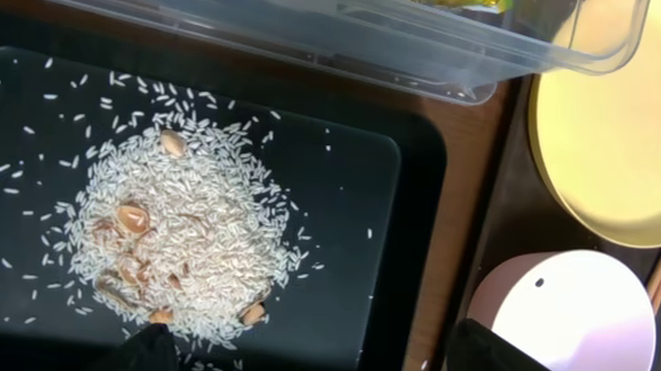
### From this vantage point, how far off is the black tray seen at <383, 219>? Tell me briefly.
I'd estimate 0.281 m.

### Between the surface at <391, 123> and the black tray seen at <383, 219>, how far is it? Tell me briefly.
approx 0.063 m

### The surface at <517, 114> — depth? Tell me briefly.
The surface at <517, 114> sits about 0.298 m away.

